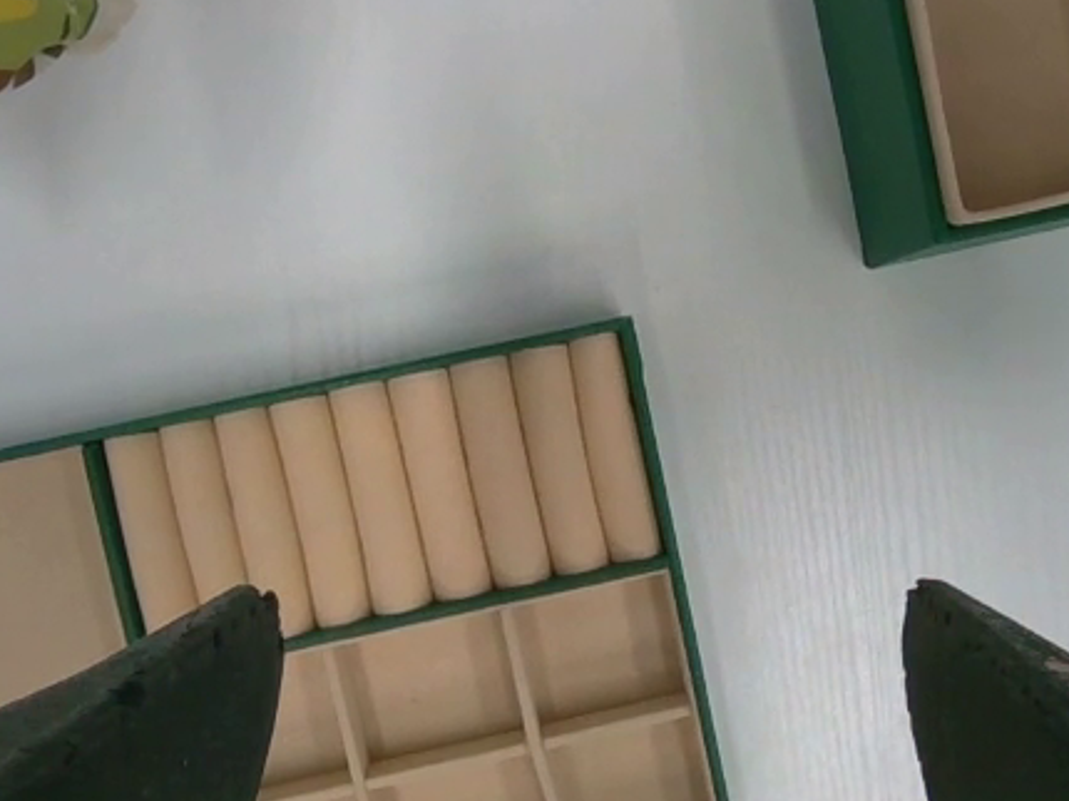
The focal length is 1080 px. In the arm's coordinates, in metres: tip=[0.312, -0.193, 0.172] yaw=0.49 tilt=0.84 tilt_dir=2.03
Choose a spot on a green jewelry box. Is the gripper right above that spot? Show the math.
Green jewelry box: at (426, 496)
Where the gripper would land: (572, 521)
Offset right in the picture ≈ -0.039 m
Offset up in the picture ≈ 0.007 m
Picture right, in the arm's axes = (cos(yaw), sin(yaw)) = (cos(0.49), sin(0.49)) = (0.882, 0.471)
Picture up, in the arm's axes = (-sin(yaw), cos(yaw)) = (-0.471, 0.882)
Move = offset right × picture right + offset up × picture up = -0.039 × (0.882, 0.471) + 0.007 × (-0.471, 0.882) = (-0.038, -0.012) m
New position = tip + move = (0.312, -0.193) + (-0.038, -0.012) = (0.274, -0.205) m
Length of the move = √((-0.038)² + (-0.012)²) = 0.040 m
Lined up (within 0.02 m)? 0.040 ≥ 0.02, so no
